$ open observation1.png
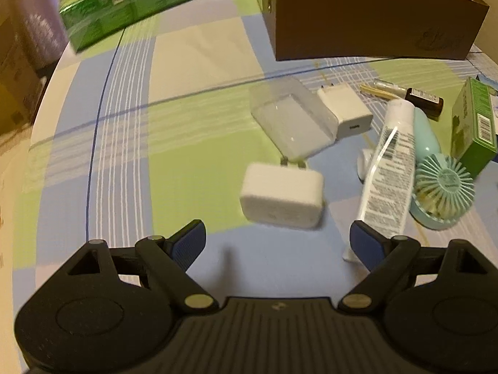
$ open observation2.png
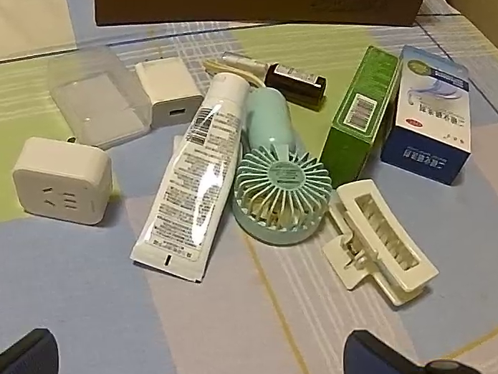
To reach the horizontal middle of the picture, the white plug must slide right.
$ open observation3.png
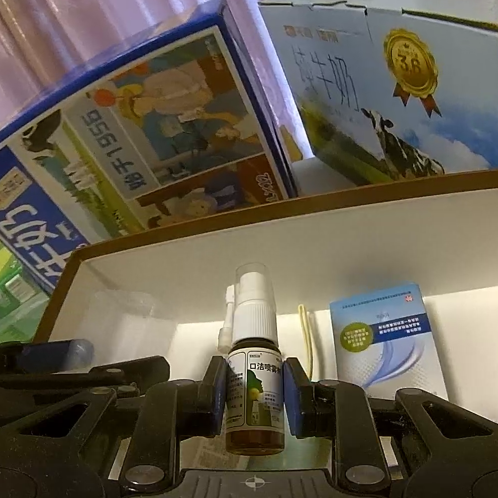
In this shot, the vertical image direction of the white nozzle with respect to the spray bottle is up.
